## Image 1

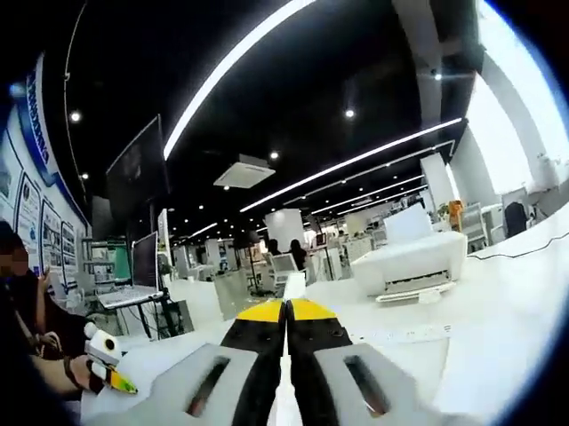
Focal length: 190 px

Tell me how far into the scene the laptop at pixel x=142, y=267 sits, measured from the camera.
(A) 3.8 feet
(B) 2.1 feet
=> B
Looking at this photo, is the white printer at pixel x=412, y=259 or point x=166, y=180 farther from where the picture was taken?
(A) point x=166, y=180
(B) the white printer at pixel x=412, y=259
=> A
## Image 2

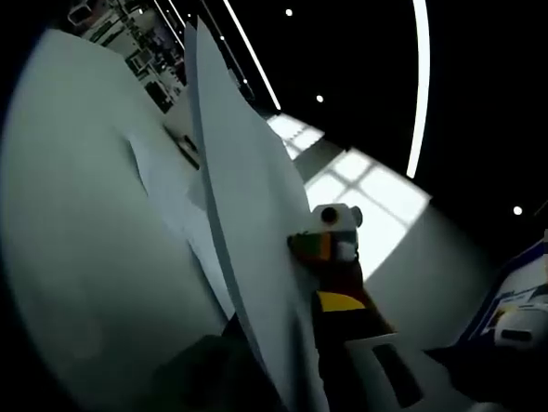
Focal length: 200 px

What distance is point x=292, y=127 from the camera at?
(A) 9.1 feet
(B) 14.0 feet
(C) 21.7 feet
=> B
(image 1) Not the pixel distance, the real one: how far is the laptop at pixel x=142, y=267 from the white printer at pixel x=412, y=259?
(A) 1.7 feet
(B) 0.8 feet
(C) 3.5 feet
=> C
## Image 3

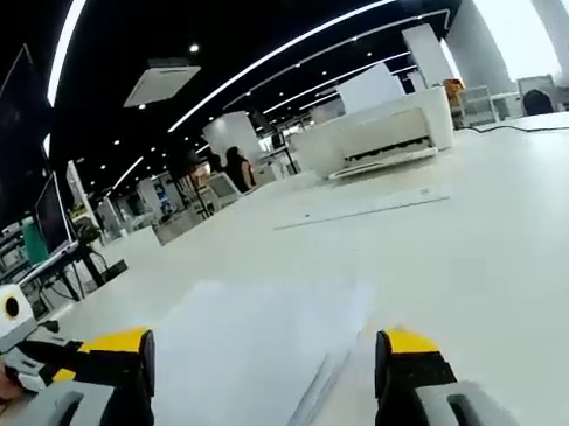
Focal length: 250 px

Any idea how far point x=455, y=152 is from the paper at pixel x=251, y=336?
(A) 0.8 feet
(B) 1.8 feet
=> B
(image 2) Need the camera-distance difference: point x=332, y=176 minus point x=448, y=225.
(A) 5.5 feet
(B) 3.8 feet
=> B
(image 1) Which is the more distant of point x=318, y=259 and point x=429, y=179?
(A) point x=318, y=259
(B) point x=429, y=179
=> B
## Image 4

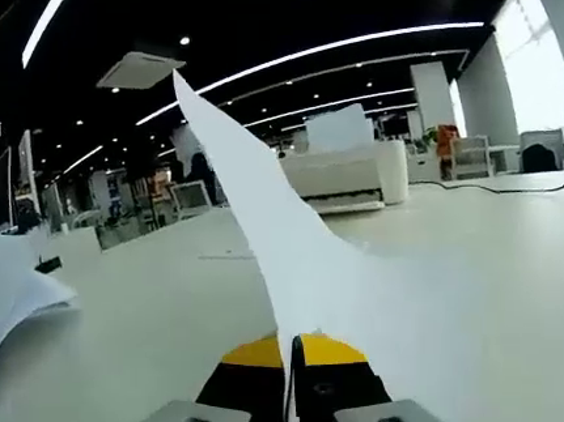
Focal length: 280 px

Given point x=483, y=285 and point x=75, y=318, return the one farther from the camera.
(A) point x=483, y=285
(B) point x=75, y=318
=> B
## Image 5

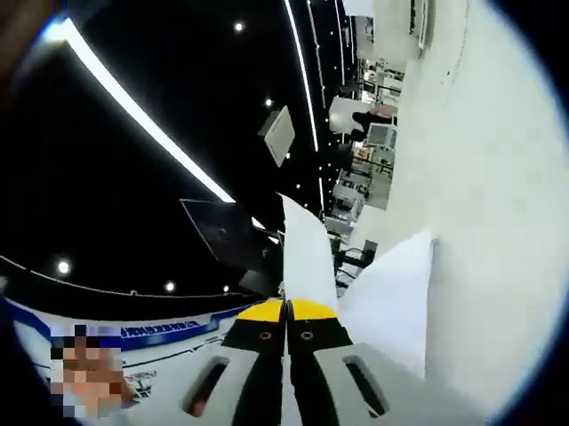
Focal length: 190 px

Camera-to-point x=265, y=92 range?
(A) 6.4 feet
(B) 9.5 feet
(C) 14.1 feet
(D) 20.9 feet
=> B
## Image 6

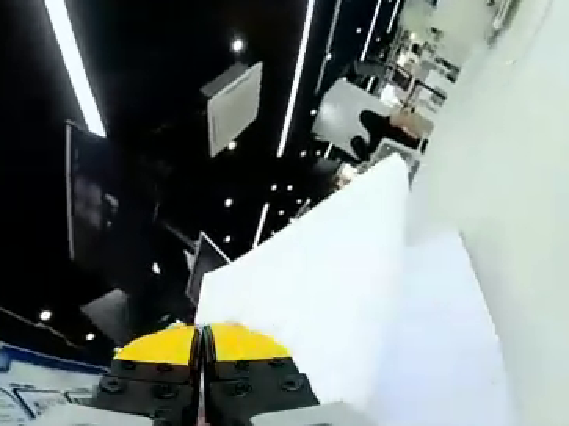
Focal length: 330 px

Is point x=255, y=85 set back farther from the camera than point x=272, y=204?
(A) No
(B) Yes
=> A
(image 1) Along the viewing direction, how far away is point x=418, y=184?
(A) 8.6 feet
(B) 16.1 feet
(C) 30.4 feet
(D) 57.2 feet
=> B
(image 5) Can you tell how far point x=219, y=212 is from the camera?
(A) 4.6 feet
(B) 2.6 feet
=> B
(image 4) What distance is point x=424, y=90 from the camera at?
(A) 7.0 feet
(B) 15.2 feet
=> B
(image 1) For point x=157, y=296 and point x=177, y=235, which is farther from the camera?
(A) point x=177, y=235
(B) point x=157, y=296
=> A
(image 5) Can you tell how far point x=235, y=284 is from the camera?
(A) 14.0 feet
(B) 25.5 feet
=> A
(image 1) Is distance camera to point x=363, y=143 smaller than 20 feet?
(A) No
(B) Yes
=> B
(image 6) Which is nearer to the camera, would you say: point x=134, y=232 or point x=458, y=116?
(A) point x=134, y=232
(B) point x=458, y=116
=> B
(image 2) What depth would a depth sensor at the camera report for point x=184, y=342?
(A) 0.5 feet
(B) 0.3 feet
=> B
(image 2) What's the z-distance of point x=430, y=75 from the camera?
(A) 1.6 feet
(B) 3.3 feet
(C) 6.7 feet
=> B
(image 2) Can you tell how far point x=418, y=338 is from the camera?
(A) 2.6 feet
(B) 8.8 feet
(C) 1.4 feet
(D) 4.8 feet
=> D
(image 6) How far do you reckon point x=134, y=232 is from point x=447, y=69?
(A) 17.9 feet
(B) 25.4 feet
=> A
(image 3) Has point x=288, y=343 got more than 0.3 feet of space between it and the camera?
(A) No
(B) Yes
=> B
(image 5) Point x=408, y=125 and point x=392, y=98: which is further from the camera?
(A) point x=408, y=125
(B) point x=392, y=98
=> B
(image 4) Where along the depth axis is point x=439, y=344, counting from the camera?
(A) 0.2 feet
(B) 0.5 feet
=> B
